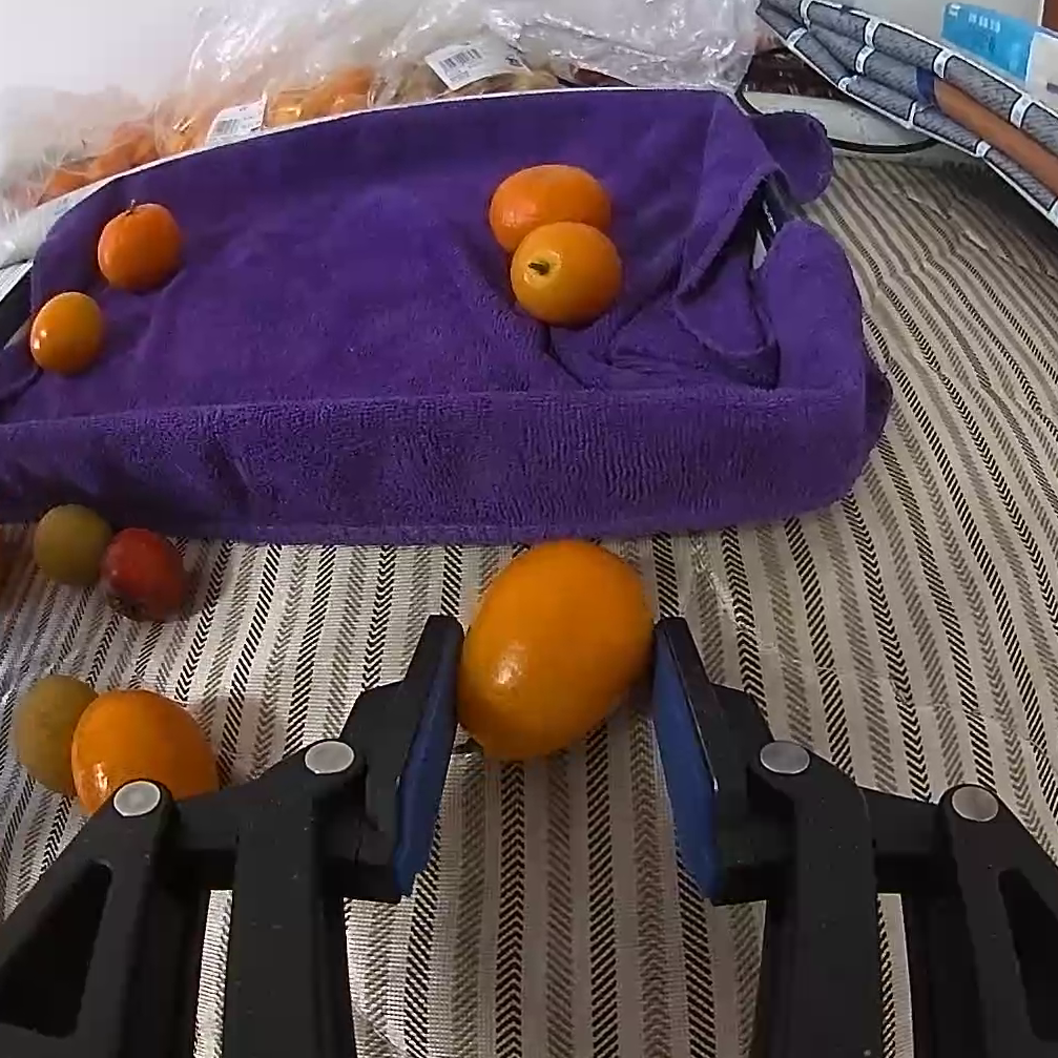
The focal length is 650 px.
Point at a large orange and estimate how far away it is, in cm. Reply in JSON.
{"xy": [562, 629], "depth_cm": 10.3}
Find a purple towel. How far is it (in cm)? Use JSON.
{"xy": [340, 369], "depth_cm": 18.7}
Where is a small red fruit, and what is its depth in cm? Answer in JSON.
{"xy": [142, 573], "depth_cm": 13.0}
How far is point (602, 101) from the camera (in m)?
0.25
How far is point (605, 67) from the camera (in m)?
0.27
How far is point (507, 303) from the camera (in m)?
0.19
